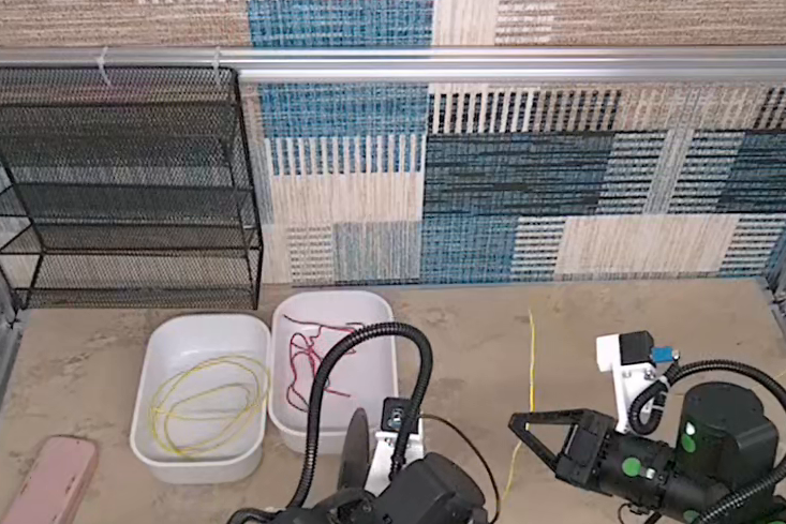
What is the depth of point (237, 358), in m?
1.080
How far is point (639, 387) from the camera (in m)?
0.718
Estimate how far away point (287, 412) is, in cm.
106.9
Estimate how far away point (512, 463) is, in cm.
76.9
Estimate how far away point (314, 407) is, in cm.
62.9
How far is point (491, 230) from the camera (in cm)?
121.1
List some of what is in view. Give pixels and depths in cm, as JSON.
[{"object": "pink eraser block", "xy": [36, 522], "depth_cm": 95.5}]
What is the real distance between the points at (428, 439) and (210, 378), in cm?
29.8
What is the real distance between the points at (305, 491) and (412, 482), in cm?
9.8
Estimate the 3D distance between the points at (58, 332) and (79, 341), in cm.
4.1
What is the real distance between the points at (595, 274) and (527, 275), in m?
0.108
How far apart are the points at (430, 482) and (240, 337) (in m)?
0.595
